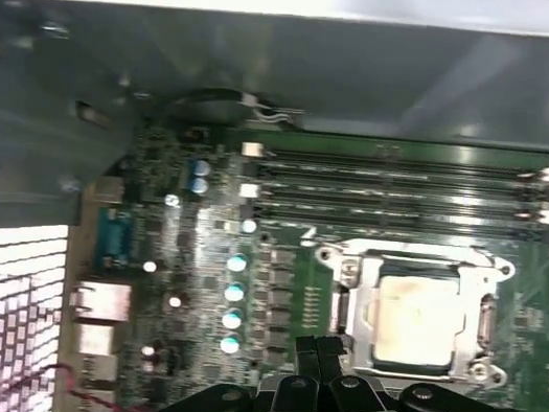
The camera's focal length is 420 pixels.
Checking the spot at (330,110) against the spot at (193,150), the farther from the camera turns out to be the spot at (193,150).
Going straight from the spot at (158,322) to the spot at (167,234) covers 0.046 m.
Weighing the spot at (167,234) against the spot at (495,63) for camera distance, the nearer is the spot at (495,63).
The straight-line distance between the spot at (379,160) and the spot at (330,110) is 0.045 m.
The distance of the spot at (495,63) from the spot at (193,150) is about 0.152 m.
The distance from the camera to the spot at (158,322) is 0.221 m.
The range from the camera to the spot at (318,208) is 0.216 m.
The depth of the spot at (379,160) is 0.214 m.
